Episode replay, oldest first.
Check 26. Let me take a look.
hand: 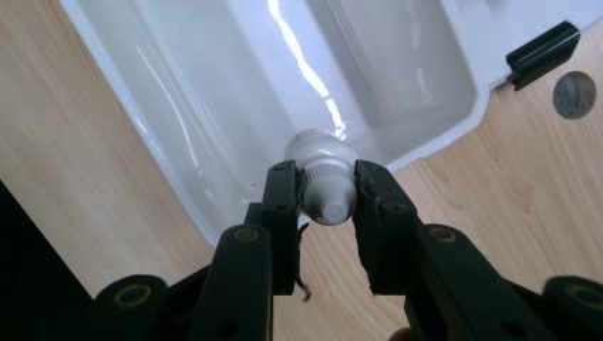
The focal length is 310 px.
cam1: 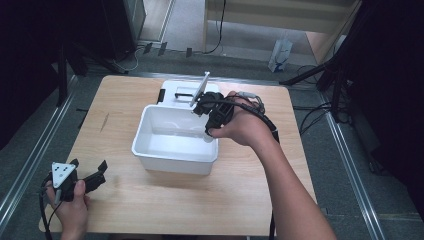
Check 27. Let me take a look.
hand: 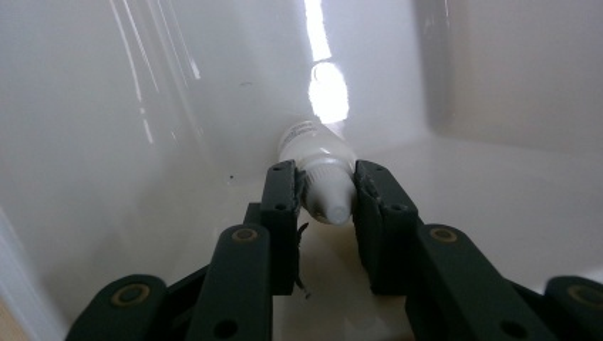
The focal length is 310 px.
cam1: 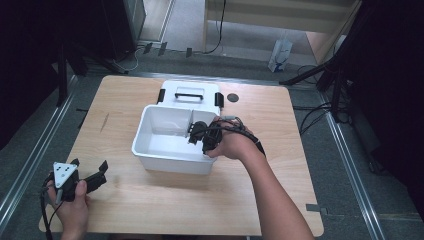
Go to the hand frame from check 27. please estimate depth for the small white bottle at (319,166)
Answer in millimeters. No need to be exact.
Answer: around 110 millimetres
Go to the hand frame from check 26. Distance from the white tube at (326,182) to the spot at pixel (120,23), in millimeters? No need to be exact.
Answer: around 258 millimetres
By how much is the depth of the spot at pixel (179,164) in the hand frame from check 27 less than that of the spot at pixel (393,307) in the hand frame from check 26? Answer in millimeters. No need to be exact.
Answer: 148 millimetres
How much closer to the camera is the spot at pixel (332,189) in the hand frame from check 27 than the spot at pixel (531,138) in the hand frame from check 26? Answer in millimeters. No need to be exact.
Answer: 221 millimetres
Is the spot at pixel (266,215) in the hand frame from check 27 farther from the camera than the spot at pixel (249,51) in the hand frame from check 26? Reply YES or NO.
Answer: NO
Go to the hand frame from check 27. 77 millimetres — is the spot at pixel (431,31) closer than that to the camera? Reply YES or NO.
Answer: NO
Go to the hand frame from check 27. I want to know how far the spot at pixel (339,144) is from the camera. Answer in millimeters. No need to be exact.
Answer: around 129 millimetres
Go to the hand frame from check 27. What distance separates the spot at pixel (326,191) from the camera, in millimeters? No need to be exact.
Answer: around 95 millimetres
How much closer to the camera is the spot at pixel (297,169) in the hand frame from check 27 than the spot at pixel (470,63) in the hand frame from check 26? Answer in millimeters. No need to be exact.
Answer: 54 millimetres
